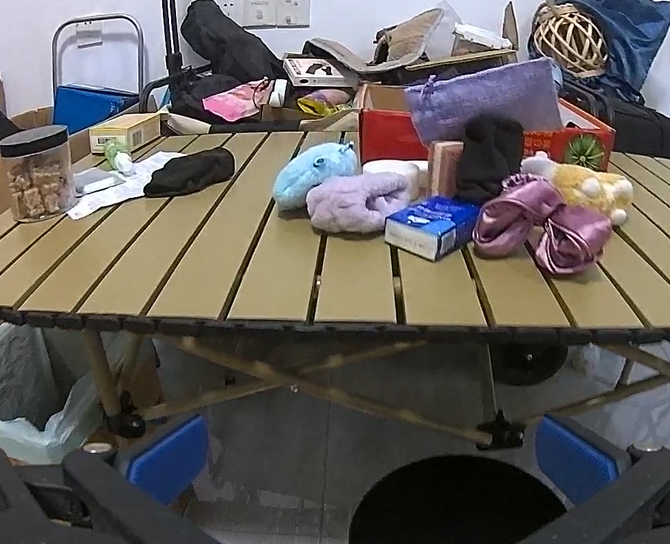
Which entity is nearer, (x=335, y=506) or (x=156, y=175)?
(x=156, y=175)

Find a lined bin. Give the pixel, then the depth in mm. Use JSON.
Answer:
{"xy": [18, 392], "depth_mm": 611}

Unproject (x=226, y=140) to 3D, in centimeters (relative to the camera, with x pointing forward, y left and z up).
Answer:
(78.4, 17.2, 20.6)

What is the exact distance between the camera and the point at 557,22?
107.9 cm

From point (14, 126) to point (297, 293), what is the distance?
3.983 feet

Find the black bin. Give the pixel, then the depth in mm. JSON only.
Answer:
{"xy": [455, 502], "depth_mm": 530}

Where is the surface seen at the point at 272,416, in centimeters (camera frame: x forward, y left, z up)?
(94.7, 12.0, -27.3)

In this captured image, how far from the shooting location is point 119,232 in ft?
1.568

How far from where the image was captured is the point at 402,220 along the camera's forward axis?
0.422m

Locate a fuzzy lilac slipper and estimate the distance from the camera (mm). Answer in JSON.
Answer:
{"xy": [361, 200], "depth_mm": 427}

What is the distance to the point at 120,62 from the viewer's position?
1.300 m

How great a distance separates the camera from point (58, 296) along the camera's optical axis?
14.62 inches

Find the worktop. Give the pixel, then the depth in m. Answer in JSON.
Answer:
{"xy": [265, 278], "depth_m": 0.390}

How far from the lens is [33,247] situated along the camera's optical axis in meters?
0.454

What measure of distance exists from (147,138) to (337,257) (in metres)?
0.519

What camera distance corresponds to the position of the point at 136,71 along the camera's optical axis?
1308mm

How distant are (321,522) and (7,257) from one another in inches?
23.10

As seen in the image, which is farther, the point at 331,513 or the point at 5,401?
the point at 331,513

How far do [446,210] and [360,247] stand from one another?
8.1 centimetres

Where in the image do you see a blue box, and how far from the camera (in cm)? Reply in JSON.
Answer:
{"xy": [432, 226], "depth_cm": 40.7}

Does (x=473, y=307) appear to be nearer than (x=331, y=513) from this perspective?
Yes

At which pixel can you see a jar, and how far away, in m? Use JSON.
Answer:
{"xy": [36, 174], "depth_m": 0.498}

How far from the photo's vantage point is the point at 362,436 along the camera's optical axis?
89.9 centimetres
